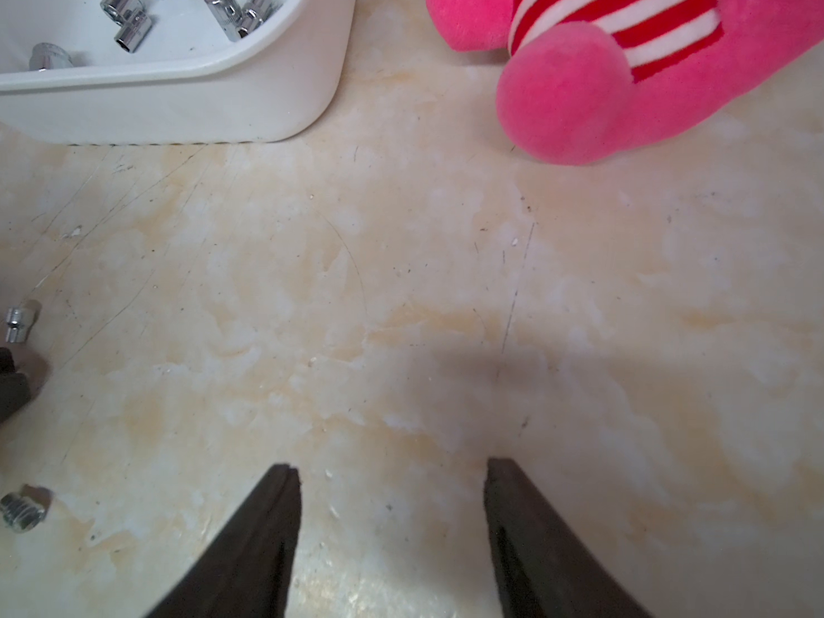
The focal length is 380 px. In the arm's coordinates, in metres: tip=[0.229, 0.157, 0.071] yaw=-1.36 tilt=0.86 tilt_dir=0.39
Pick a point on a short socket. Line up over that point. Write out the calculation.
Short socket: pixel (120, 4)
Going straight down, the gripper lands at: (419, 471)
Offset right in the picture ≈ -0.199 m
Offset up in the picture ≈ 0.271 m
Picture right, in the arm's axes = (cos(yaw), sin(yaw)) = (cos(-1.36), sin(-1.36)) = (0.209, -0.978)
Picture up, in the arm's axes = (-sin(yaw), cos(yaw)) = (0.978, 0.209)
Move = offset right × picture right + offset up × picture up = -0.199 × (0.209, -0.978) + 0.271 × (0.978, 0.209) = (0.223, 0.251) m
Goal = tip + move = (0.229, 0.157) + (0.223, 0.251) = (0.452, 0.408) m
Length of the move = √(0.223² + 0.251²) = 0.336 m
Lined up to begin with (within 0.02 m)? 0.336 ≥ 0.02, so no
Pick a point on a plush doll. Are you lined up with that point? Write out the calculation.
Plush doll: pixel (638, 34)
Going straight down, the gripper lands at: (419, 471)
Offset right in the picture ≈ 0.087 m
Offset up in the picture ≈ 0.135 m
Picture right, in the arm's axes = (cos(yaw), sin(yaw)) = (cos(-1.36), sin(-1.36)) = (0.209, -0.978)
Picture up, in the arm's axes = (-sin(yaw), cos(yaw)) = (0.978, 0.209)
Move = offset right × picture right + offset up × picture up = 0.087 × (0.209, -0.978) + 0.135 × (0.978, 0.209) = (0.150, -0.057) m
Goal = tip + move = (0.229, 0.157) + (0.150, -0.057) = (0.379, 0.100) m
Length of the move = √(0.150² + (-0.057)²) = 0.160 m
Lined up (within 0.02 m)? 0.160 ≥ 0.02, so no
